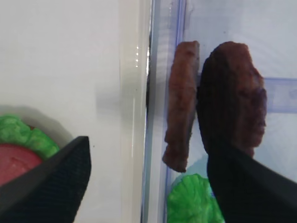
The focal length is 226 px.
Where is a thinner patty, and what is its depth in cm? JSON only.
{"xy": [183, 107], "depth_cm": 12.6}
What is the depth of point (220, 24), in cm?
20.2
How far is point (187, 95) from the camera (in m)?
0.125
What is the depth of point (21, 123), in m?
0.191
